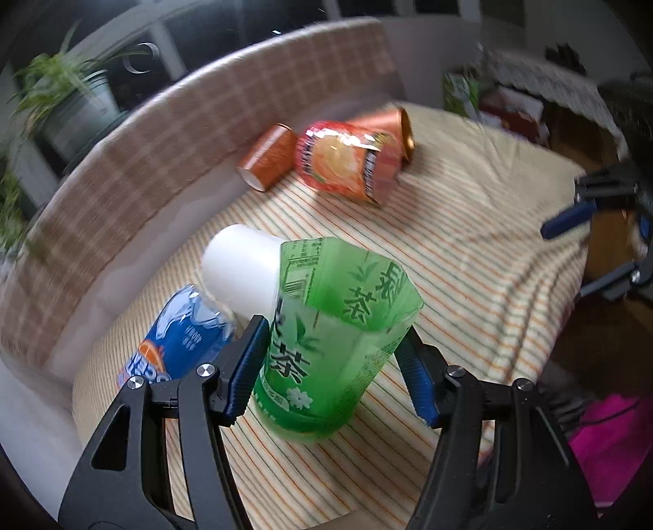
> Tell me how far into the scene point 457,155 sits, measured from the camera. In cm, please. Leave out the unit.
29.0
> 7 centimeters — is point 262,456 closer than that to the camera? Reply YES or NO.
NO
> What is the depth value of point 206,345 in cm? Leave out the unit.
17.4
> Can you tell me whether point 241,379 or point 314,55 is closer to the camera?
point 241,379
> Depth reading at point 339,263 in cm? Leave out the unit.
11.6
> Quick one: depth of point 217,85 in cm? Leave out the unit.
24.7
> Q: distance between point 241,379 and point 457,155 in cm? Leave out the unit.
34.9
